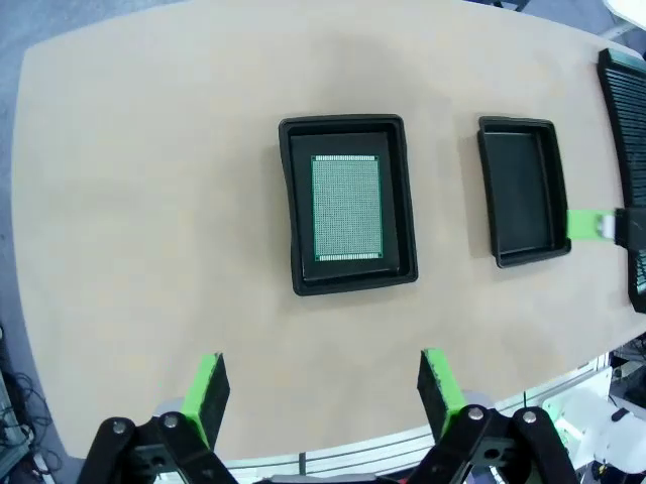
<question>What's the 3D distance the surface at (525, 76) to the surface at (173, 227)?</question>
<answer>About 21.0 inches</answer>
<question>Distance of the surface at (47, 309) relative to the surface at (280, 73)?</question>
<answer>About 16.2 inches</answer>
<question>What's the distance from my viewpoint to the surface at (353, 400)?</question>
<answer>About 16.6 inches</answer>
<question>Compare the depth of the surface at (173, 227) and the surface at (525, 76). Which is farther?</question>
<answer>The surface at (525, 76)</answer>
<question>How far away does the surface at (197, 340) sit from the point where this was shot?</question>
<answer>About 15.4 inches</answer>
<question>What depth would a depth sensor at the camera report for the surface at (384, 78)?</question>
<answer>About 16.4 inches</answer>
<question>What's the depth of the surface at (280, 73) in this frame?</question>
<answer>About 15.6 inches</answer>
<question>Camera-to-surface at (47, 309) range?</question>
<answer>About 14.1 inches</answer>
